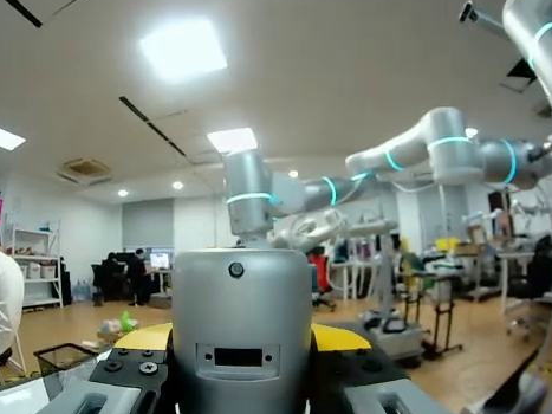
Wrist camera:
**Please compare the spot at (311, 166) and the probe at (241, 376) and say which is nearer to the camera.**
the probe at (241, 376)

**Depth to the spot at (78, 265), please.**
roughly 3.98 meters

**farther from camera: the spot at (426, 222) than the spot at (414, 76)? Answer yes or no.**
yes

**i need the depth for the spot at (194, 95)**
roughly 2.33 meters

